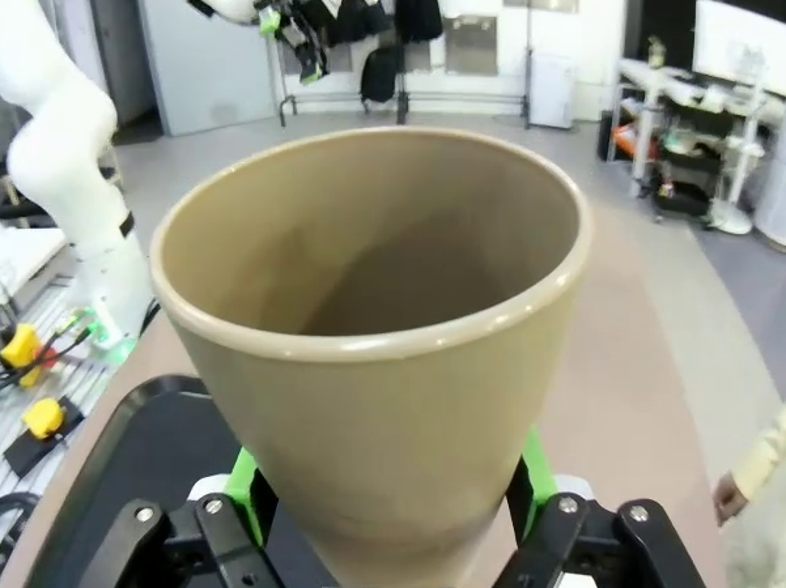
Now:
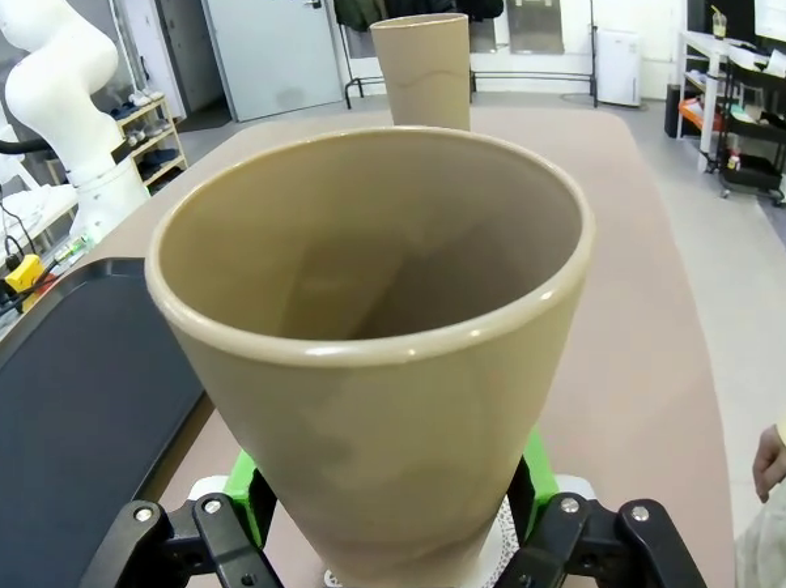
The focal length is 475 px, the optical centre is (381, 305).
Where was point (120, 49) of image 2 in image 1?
hidden
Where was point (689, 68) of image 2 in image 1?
[624, 97]
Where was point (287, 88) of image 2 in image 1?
[221, 103]
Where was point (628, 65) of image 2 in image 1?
[561, 89]
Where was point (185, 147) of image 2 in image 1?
[120, 163]
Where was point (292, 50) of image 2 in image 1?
[228, 65]
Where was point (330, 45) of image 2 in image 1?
[265, 62]
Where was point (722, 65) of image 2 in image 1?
[659, 99]
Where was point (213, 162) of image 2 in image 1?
hidden
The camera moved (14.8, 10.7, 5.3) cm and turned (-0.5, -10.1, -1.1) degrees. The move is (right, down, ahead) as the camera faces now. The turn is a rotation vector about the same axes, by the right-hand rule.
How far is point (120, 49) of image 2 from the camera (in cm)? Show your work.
Match in image 1: hidden, so can't triangulate
Depth ≈ 273.3 cm
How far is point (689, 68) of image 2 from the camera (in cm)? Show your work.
Match in image 1: (624, 97)
Lens distortion: too large to triangulate
Depth ≈ 228.7 cm
